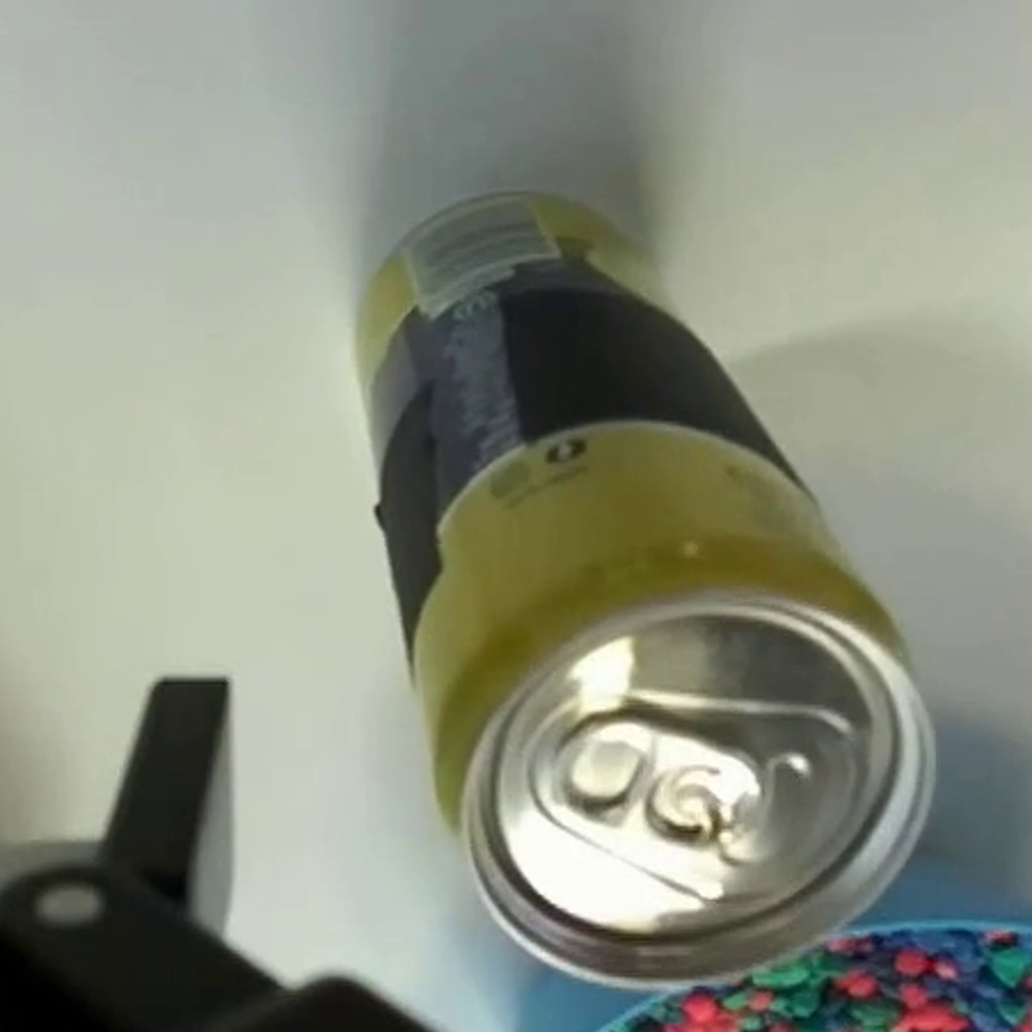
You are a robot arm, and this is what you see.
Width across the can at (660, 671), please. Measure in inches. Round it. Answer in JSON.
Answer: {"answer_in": 2}
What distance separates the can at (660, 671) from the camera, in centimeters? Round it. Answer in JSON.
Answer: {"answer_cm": 18}
